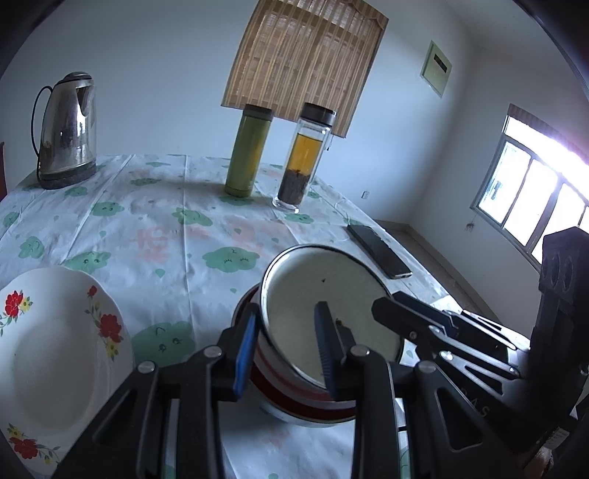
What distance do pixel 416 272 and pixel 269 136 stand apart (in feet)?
5.414

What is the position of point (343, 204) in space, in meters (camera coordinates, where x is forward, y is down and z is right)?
(0.596, -0.131, 0.152)

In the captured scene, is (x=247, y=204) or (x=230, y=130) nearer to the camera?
(x=247, y=204)

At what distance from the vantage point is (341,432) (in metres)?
0.141

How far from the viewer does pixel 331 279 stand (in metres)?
0.174

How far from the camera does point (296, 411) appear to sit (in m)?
0.102

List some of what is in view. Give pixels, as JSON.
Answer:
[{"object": "enamel bowl", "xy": [335, 311]}]

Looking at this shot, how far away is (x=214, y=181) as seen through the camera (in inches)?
18.50

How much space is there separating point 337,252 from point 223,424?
160 mm

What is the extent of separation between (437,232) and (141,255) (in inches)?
136.65

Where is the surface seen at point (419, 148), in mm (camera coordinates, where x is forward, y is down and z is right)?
(2312, -1327, 1699)

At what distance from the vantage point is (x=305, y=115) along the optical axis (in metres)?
0.351

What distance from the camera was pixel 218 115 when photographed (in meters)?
1.383

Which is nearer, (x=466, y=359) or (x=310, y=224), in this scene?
(x=466, y=359)

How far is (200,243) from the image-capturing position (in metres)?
0.283

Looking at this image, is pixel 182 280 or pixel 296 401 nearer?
pixel 296 401

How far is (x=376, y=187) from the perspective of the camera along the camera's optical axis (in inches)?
97.15

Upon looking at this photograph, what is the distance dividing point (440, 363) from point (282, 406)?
0.279 ft
